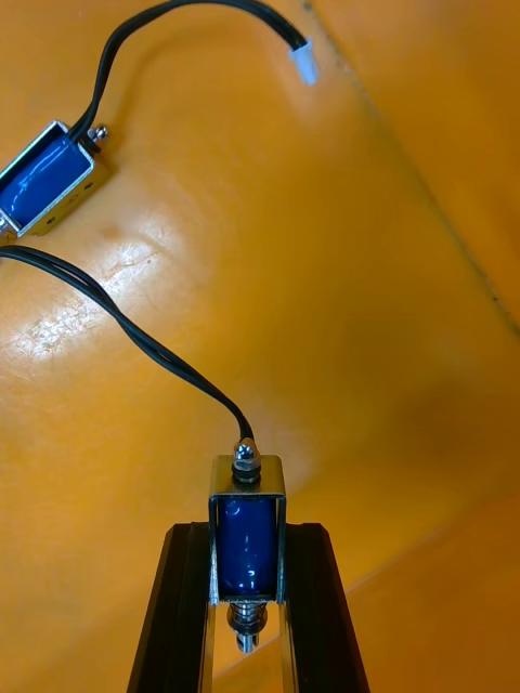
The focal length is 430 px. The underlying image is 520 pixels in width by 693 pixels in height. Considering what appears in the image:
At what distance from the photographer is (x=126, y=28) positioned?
0.326ft

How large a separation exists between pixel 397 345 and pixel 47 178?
0.117m

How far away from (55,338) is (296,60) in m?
0.106

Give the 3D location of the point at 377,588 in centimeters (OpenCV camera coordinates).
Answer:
(5.0, 9.9, 16.5)

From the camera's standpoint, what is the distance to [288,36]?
9.5 centimetres

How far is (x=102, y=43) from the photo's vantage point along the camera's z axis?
0.116 meters

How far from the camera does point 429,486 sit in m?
0.159

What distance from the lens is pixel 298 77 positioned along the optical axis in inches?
4.74

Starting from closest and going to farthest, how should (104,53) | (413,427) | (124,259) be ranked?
(104,53) < (124,259) < (413,427)

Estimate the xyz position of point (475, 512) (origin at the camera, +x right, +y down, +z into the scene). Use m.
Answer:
(0.087, 0.068, 0.162)

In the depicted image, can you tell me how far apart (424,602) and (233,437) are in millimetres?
90

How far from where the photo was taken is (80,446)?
14.8cm

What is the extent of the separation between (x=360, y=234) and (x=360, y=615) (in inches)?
5.60

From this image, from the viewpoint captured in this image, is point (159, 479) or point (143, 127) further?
point (159, 479)

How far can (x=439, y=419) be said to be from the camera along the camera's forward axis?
0.152 metres

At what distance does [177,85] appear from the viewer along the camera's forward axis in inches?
4.71

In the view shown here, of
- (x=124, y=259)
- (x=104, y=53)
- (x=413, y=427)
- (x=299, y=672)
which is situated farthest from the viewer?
(x=413, y=427)

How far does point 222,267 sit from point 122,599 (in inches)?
5.37

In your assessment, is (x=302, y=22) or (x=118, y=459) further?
(x=118, y=459)

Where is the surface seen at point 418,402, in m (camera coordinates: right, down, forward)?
(0.059, 0.023, 0.149)

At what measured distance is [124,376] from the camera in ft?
0.466

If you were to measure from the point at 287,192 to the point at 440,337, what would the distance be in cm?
7.0

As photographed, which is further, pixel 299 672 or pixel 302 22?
pixel 302 22
